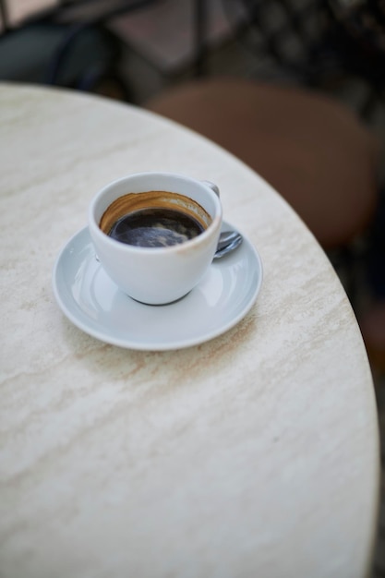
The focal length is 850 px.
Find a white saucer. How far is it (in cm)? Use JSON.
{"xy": [154, 320], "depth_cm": 52.2}
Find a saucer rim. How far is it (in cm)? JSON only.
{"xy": [157, 344], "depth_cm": 49.6}
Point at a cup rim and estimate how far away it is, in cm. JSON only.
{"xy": [151, 248], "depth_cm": 49.6}
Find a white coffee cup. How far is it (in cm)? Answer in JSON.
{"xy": [156, 261], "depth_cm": 48.6}
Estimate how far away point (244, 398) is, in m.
0.493
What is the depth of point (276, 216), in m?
0.614
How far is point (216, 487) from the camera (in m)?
0.454
